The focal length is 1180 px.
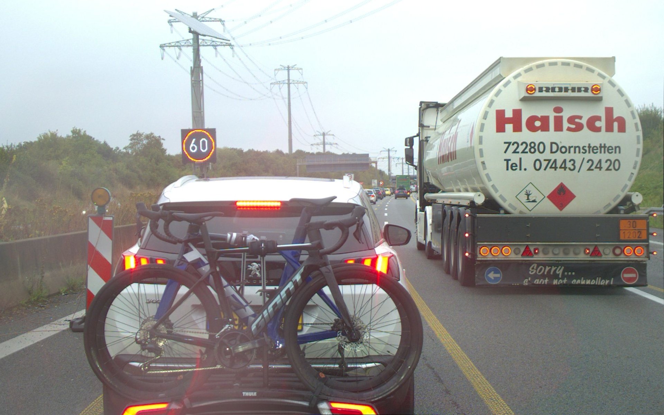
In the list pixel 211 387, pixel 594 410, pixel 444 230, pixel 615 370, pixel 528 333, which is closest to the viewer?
pixel 211 387

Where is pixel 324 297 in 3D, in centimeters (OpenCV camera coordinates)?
(-3, 46, 579)

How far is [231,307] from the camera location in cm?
635

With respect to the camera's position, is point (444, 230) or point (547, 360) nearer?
point (547, 360)

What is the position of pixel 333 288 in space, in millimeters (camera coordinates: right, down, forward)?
(19, 414, 5768)

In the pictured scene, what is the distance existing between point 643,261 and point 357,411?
11101 mm

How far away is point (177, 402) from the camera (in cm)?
574

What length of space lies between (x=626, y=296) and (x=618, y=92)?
2.87m

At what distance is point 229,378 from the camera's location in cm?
575

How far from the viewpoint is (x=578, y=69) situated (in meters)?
16.1

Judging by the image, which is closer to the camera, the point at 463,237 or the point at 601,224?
the point at 601,224

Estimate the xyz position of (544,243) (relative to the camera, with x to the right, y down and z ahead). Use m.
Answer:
(2.89, 0.54, 15.96)

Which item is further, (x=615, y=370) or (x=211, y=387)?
(x=615, y=370)

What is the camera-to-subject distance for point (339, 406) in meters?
5.71

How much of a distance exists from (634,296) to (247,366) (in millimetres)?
11730

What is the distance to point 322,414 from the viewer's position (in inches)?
223

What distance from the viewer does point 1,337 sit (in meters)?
11.9

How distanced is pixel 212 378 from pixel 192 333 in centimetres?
64

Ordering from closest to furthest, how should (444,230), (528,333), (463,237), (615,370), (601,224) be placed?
1. (615,370)
2. (528,333)
3. (601,224)
4. (463,237)
5. (444,230)

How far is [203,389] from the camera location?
18.9 feet

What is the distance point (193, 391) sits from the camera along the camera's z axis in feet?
18.7

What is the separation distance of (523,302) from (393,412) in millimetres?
10309

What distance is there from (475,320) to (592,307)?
226cm
